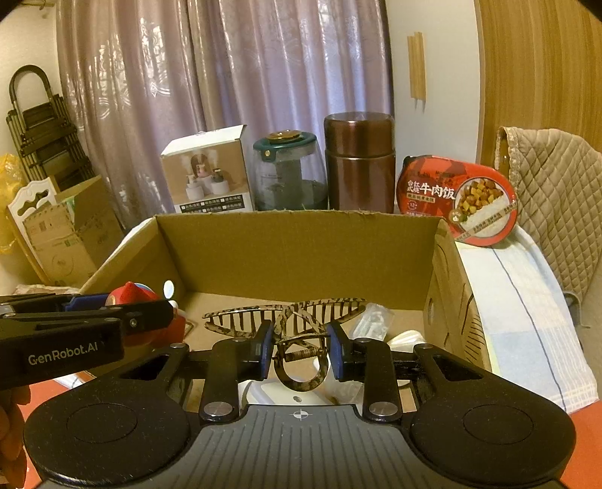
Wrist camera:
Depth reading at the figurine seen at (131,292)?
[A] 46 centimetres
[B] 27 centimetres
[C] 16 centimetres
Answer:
C
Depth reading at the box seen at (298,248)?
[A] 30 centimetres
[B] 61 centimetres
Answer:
A
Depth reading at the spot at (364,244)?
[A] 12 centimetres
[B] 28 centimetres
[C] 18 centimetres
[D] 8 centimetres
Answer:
B
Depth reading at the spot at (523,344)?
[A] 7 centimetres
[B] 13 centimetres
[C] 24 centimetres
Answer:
C
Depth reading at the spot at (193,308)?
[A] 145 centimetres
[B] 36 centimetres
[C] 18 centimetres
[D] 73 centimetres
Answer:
B
